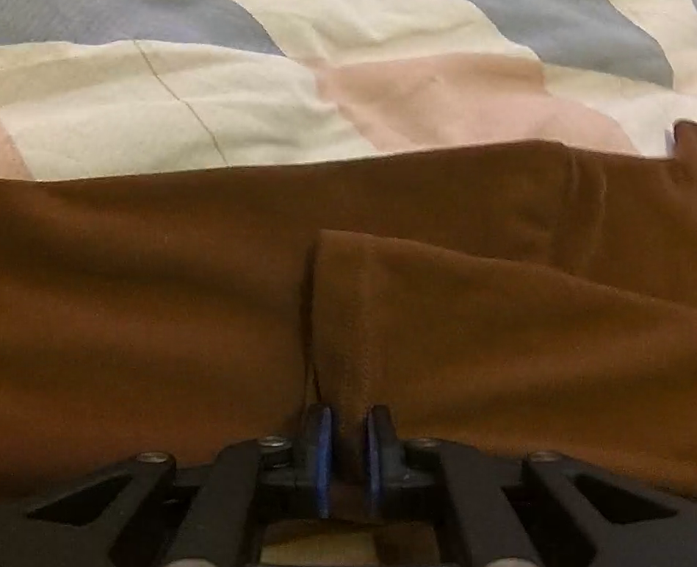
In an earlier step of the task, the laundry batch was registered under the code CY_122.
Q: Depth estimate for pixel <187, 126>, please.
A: 185mm
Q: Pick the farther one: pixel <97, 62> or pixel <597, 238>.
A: pixel <597, 238>
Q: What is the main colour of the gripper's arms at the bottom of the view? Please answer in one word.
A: Black
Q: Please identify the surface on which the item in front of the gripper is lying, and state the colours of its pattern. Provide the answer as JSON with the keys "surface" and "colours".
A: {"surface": "patterned fabric covering", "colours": ["cream", "pink", "greyish blue"]}
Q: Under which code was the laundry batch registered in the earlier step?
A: The code CY_122
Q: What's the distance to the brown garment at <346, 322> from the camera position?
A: 164mm
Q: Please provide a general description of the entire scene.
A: A brown piece of fabric, which appears to be a garment, is spread across a patterned cloth covering. One part of the fabric with a stitched hem lies over the rest. The two jaws of a dark gripper are visible at the bottom of the view, positioned on either side of the hem.
